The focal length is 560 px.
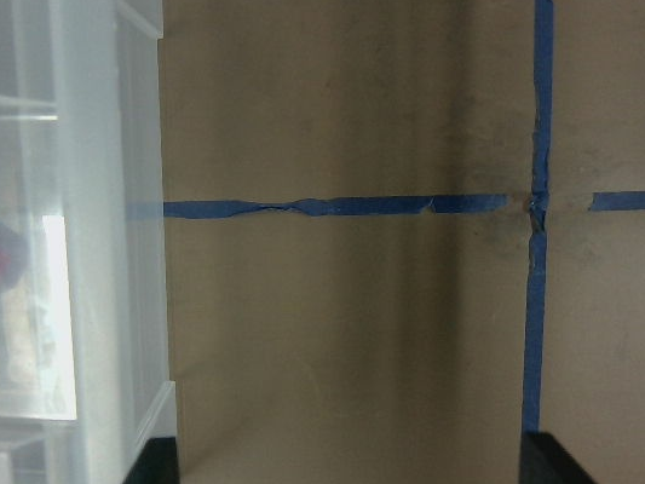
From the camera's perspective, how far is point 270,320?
0.321 metres

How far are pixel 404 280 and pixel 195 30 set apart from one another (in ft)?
0.584

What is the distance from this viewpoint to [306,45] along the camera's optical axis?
0.981ft

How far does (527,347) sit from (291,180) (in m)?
0.164

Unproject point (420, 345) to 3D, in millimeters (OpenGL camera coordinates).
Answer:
(56, -59, -322)

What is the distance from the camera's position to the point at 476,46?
298mm

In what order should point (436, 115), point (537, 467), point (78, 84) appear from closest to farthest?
point (537, 467), point (78, 84), point (436, 115)

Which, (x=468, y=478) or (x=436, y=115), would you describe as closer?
(x=436, y=115)

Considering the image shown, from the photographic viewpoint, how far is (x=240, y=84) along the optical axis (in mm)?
302

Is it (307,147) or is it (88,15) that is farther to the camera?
(307,147)

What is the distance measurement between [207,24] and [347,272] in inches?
6.11

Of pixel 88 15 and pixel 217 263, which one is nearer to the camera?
pixel 88 15

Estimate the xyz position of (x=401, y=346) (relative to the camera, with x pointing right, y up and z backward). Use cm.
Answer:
(4.5, -6.0, -32.2)

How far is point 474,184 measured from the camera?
0.309m

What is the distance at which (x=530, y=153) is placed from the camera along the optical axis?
306 mm

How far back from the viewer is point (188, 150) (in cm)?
30.8

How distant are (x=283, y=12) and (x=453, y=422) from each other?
25.0cm

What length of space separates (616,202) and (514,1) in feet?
0.398

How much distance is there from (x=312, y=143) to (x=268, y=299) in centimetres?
9.2

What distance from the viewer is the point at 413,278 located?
31.7cm

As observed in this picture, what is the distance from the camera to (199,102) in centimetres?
30.4

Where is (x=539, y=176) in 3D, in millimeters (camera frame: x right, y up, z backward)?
(118, 36, -308)

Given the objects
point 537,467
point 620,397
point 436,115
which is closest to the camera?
point 537,467
